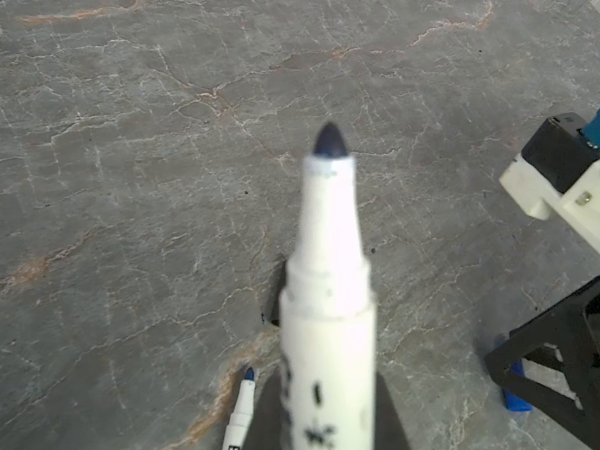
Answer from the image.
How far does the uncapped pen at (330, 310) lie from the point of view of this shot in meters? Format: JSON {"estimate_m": 0.06}
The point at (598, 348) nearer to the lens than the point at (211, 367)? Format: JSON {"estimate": true}
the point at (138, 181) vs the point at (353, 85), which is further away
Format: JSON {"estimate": "point at (353, 85)"}
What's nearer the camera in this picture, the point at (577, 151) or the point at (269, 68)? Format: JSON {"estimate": "point at (577, 151)"}
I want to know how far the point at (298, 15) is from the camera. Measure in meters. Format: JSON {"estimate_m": 0.37}
